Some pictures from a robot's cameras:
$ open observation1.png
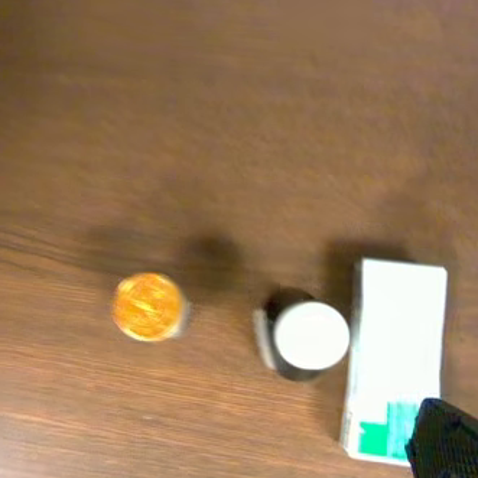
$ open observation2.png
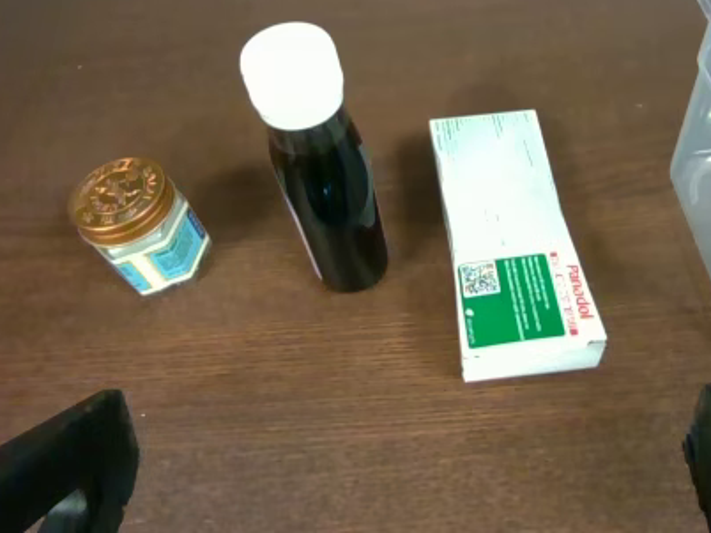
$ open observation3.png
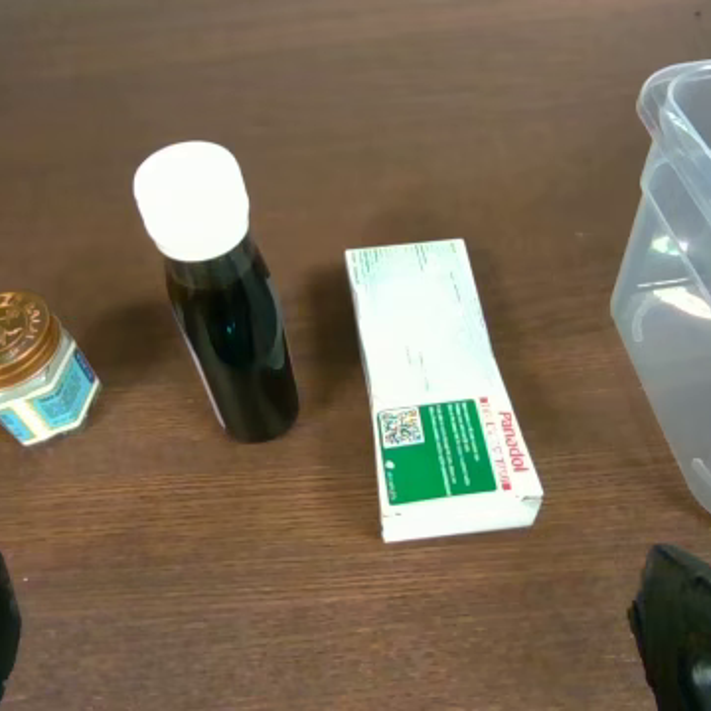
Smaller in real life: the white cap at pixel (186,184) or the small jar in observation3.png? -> white cap
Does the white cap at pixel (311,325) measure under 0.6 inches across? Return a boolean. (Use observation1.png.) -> False
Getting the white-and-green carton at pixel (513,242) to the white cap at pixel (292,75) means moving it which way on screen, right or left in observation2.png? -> left
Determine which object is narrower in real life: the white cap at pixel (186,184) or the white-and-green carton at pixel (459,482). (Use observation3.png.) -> white cap
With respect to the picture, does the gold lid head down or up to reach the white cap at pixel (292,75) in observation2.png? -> up
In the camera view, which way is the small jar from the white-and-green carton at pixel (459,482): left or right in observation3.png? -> left
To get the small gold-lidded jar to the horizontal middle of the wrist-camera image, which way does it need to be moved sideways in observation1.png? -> right
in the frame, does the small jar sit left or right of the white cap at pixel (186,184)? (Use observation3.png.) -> left
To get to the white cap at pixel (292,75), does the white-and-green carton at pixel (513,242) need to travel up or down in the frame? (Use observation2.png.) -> up
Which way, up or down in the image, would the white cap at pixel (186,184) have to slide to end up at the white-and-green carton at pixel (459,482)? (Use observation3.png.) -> down
